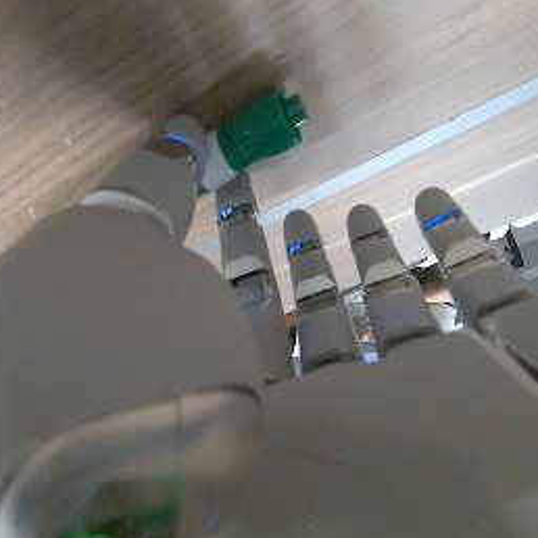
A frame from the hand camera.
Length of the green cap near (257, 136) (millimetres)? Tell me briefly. End to end, the green cap near (257, 136) spans about 27 millimetres.
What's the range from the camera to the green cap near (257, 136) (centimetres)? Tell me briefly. In camera coordinates, the green cap near (257, 136) has a depth of 14.4 centimetres.
